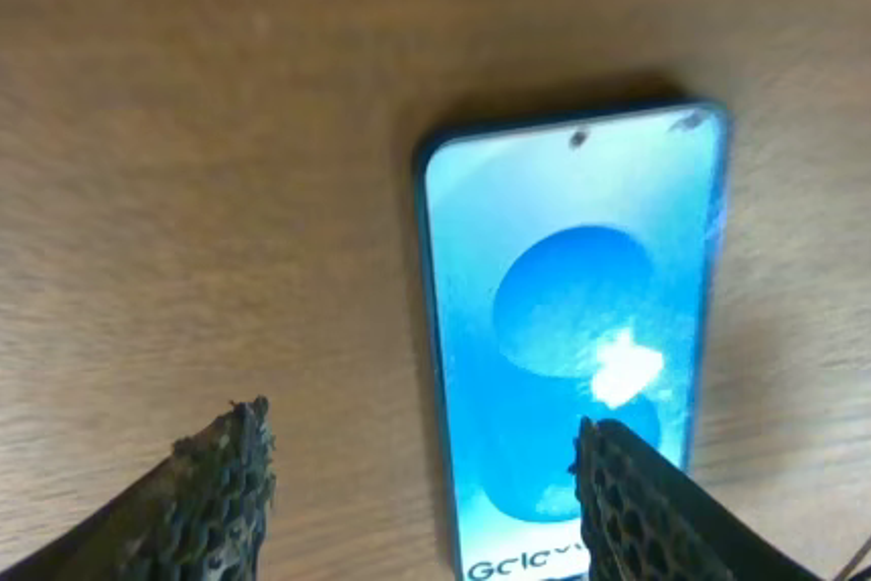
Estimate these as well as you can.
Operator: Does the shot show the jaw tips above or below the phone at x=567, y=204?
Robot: below
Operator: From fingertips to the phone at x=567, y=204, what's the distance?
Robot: 69 mm
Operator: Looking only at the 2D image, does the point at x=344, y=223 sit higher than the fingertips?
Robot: yes
